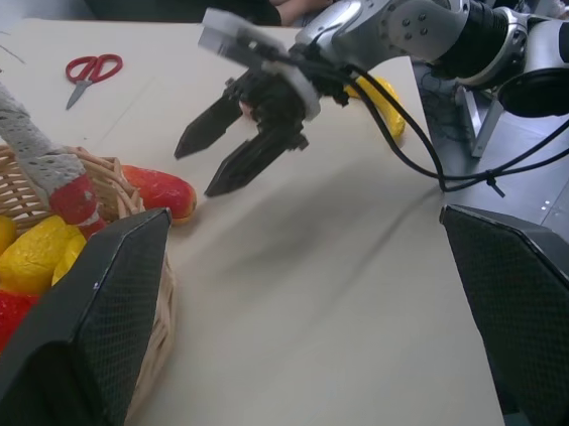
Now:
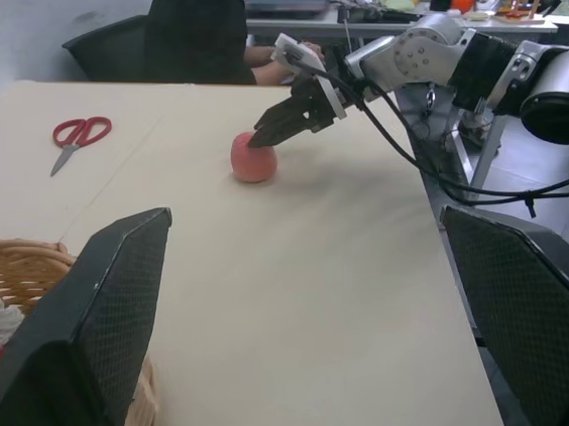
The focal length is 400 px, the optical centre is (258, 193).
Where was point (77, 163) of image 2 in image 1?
[90, 98]
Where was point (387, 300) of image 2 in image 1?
[384, 223]
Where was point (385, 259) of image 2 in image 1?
[384, 188]
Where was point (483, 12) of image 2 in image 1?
out of view
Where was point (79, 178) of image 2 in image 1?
[93, 111]
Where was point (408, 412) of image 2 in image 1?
[395, 314]
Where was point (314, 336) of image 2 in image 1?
[314, 252]
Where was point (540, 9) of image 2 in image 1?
out of view
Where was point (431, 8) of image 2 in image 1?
out of view
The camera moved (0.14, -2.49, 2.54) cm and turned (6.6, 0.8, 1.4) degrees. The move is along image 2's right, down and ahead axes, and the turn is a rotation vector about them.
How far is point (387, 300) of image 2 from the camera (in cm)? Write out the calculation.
In image 1: (384, 223)
Lens distortion: small
With the camera's turn undone = (384, 223) rotated by (-6.6, -0.8, -1.4) degrees = (381, 267)
Parallax in y = 267 - 300 = -33 px
Pixels from centre = 267 - 193 = 74 px
Depth = (focal length * move down - pixels from centre * move ahead) / parallax = (400 * (-2.49) - 74 * 2.54) / (-33) = (-996 - 187.96) / (-33) = -1183.96 / (-33) = 35.9 cm
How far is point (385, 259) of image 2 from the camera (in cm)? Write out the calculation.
In image 1: (384, 188)
Lens distortion: small
With the camera's turn undone = (384, 188) rotated by (-6.6, -0.8, -1.4) degrees = (379, 231)
Parallax in y = 231 - 259 = -28 px
Pixels from centre = 231 - 193 = 38 px
Depth = (focal length * move down - pixels from centre * move ahead) / parallax = (400 * (-2.49) - 38 * 2.54) / (-28) = (-996 - 96.52) / (-28) = -1092.52 / (-28) = 39.0 cm
